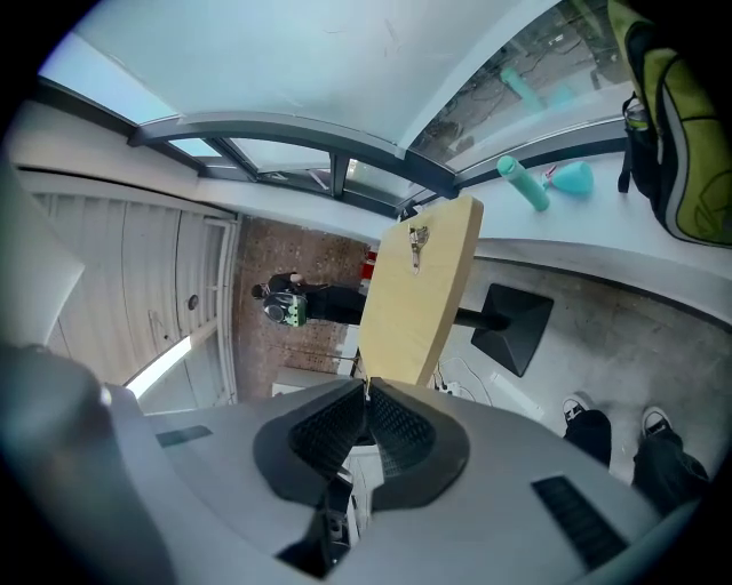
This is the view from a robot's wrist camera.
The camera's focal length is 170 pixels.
pixel (447, 369) observed depth - 113.5 cm
depth at the table located at (426, 298) - 37.9 cm
pixel (297, 374) vs pixel (370, 333) nearer camera - pixel (370, 333)
pixel (429, 225) range from camera - 42.3 cm
lens-to-pixel (230, 157) distance - 86.1 cm
